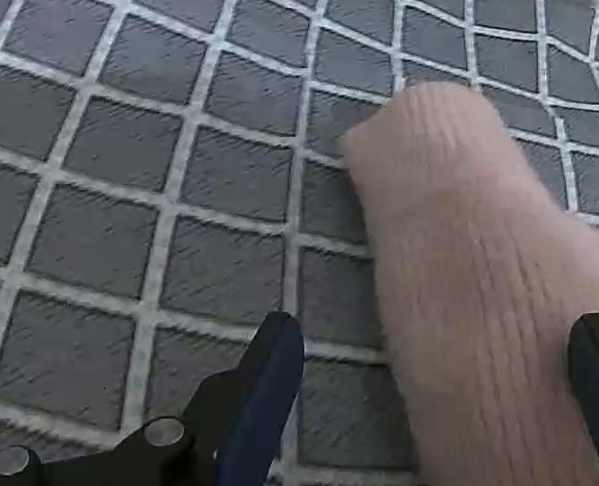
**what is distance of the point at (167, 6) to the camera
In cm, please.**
20.9 cm

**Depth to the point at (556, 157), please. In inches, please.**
9.4 in

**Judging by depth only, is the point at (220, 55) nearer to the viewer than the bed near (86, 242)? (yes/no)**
no

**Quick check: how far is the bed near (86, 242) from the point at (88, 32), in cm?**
8.7 cm

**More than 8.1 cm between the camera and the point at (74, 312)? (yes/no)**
yes

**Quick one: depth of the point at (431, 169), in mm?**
159 mm

